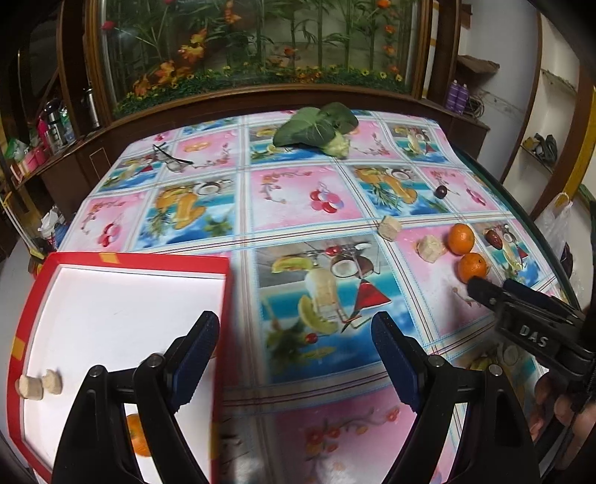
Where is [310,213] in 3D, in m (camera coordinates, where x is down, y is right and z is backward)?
(-0.042, 0.017, -0.246)

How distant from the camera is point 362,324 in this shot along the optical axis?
0.17m

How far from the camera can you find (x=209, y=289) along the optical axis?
6.99 inches

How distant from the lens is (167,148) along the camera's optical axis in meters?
0.36

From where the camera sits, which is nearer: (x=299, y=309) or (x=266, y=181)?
(x=299, y=309)

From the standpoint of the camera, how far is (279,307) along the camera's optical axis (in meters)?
0.17

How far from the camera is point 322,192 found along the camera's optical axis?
0.888 ft

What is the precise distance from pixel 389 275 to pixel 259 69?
3.790 ft

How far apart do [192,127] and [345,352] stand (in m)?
0.48

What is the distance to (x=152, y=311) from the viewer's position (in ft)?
0.52

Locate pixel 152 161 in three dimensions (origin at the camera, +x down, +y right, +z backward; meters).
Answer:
(-0.170, -0.266, -0.343)

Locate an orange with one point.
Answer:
[137, 436]

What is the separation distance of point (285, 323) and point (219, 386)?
0.222 feet

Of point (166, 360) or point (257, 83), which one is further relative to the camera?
point (257, 83)

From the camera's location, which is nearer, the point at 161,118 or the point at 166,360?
the point at 166,360

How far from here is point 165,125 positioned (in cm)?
89.2

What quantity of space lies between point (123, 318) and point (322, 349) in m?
0.17

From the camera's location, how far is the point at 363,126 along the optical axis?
1.278ft
